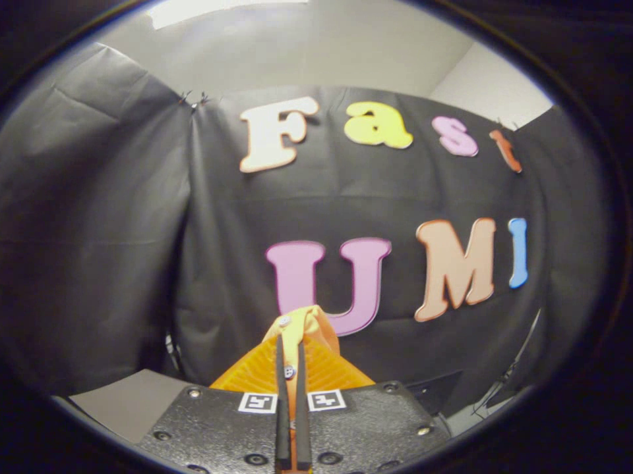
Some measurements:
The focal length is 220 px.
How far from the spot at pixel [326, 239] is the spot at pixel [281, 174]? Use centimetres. about 23.1 centimetres
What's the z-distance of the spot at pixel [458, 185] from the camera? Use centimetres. about 54.1 centimetres
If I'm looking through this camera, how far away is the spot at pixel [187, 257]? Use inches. about 19.8 inches
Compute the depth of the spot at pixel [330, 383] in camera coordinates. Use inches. about 2.9 inches
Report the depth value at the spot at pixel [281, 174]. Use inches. about 21.4 inches
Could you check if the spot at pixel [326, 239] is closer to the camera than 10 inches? no
